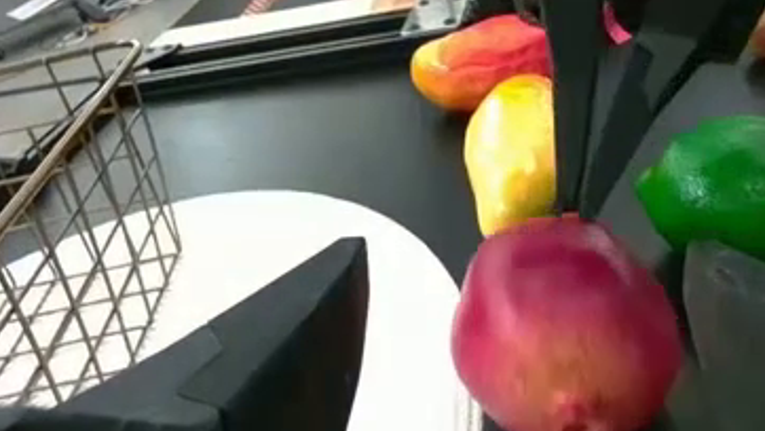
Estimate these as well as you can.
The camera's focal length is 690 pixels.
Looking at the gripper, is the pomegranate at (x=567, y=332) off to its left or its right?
right
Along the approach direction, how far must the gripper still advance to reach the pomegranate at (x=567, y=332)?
7.1 cm
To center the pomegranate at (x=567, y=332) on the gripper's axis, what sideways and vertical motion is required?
right by 1.9 cm / down by 6.2 cm
